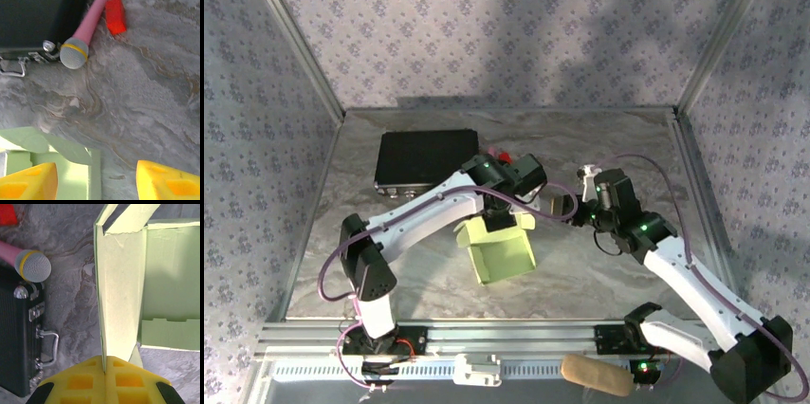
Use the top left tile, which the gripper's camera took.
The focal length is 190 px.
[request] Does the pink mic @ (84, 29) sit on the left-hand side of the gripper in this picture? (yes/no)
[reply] Yes.
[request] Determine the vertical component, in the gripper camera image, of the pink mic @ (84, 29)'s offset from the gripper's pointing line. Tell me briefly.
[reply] That's 0.035 metres up, gripper frame.
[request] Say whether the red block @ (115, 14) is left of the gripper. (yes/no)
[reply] No.
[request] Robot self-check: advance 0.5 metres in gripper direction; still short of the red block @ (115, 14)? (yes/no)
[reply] No.
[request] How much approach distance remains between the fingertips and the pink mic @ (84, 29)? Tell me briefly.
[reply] I'd say 0.313 metres.
